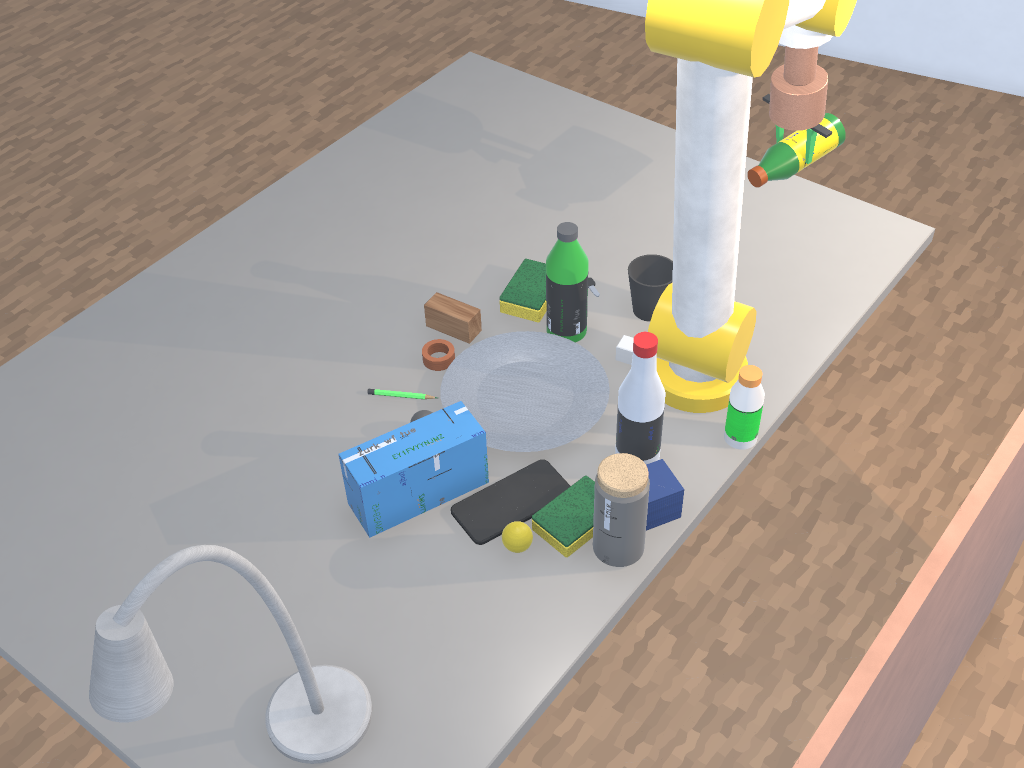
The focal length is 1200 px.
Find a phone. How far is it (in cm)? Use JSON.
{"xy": [508, 501], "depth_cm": 158.2}
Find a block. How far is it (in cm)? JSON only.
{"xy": [453, 317], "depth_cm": 178.8}
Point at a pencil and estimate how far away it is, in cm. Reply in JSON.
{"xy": [399, 394], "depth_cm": 172.9}
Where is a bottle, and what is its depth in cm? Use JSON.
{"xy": [795, 153], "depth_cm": 178.2}
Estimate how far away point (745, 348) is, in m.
1.69
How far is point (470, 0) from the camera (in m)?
4.29
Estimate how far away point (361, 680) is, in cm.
139.3
